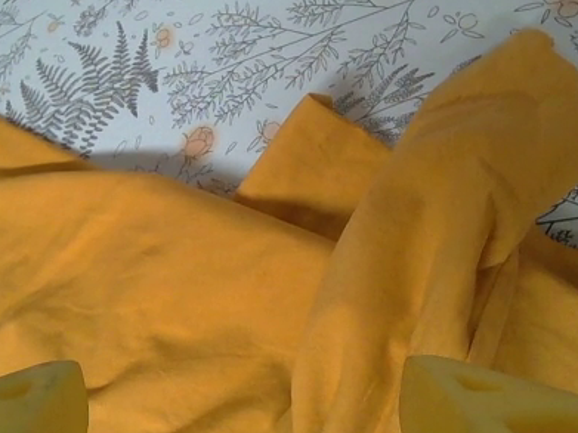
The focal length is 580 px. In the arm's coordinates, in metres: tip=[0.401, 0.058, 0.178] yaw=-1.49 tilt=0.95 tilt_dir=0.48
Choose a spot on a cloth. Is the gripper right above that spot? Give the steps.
Cloth: pixel (243, 331)
Spot straight below the gripper: (440, 398)
Offset right in the picture ≈ -0.082 m
Offset up in the picture ≈ 0.031 m
Picture right, in the arm's axes = (cos(yaw), sin(yaw)) = (cos(-1.49), sin(-1.49)) = (0.081, -0.997)
Picture up, in the arm's axes = (-sin(yaw), cos(yaw)) = (0.997, 0.081)
Move = offset right × picture right + offset up × picture up = -0.082 × (0.081, -0.997) + 0.031 × (0.997, 0.081) = (0.024, 0.084) m
Goal = tip + move = (0.401, 0.058) + (0.024, 0.084) = (0.425, 0.142) m
Length of the move = √(0.024² + 0.084²) = 0.087 m
Lined up (within 0.02 m)? 0.087 ≥ 0.02, so no
